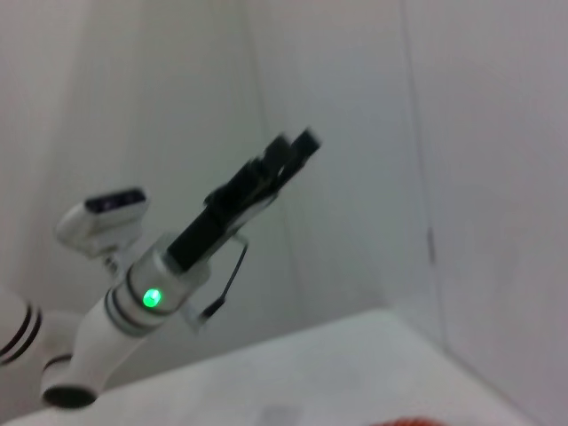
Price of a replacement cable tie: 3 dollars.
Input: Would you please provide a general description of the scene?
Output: A white robotic arm with a black gripper extends from the left over a pale surface, with a green light glowing on it. Plain, light-coloured walls stand behind it. Part of a reddish-orange object is visible at the bottom edge of the view.
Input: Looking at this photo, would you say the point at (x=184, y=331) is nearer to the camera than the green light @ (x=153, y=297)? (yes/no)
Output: No
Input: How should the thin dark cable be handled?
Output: Gently, without pulling or snagging it.
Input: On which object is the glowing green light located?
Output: The glowing green light is on the white robotic arm.
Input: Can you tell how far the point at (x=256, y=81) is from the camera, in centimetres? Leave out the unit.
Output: 98.4
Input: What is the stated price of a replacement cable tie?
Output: The stated price of a replacement cable tie is 3 dollars.
